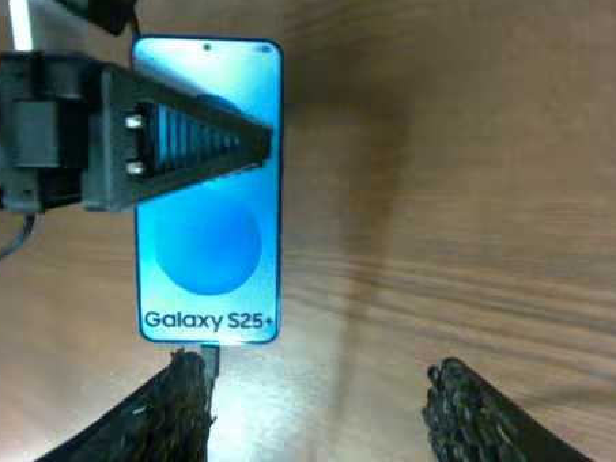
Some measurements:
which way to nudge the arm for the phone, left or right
Left.

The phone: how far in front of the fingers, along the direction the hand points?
104 mm.

